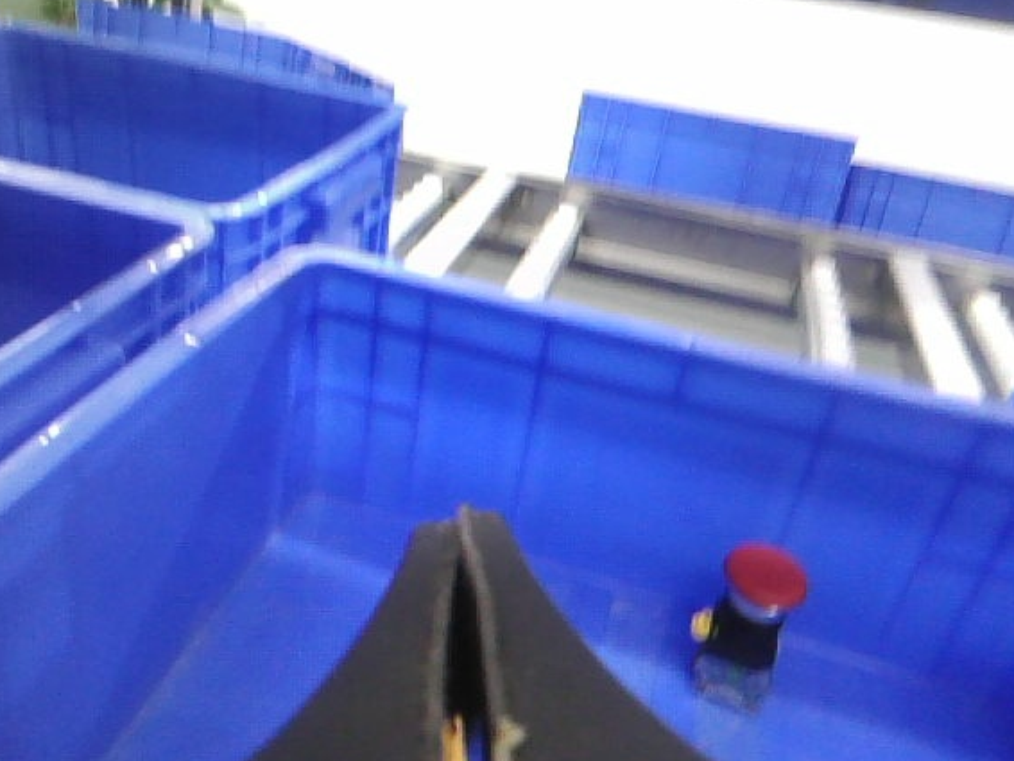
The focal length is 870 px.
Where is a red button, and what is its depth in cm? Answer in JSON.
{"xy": [764, 573], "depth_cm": 39.8}
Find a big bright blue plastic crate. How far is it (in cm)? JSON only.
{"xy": [151, 582], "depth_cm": 37.1}
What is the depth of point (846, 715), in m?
0.422
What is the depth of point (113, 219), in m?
0.474
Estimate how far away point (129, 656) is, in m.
0.367
